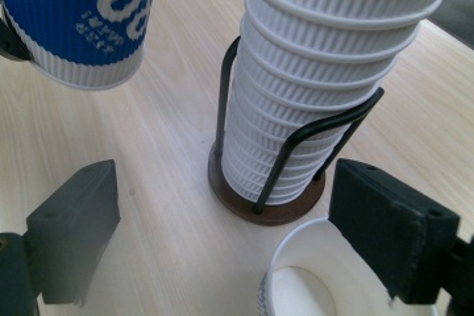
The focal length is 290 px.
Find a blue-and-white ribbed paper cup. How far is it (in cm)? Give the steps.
Position in the image: (80, 36)
Endpoints: (26, 44), (142, 44)
Apparent size = 142 - 26 = 116 px
Real size ≈ 5.8 cm
Distance from the camera = focal length × real size / apparent size = 290 × 5.8 / 116 = 14.5 cm
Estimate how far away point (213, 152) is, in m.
0.271
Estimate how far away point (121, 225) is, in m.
0.247
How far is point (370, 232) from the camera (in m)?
0.080
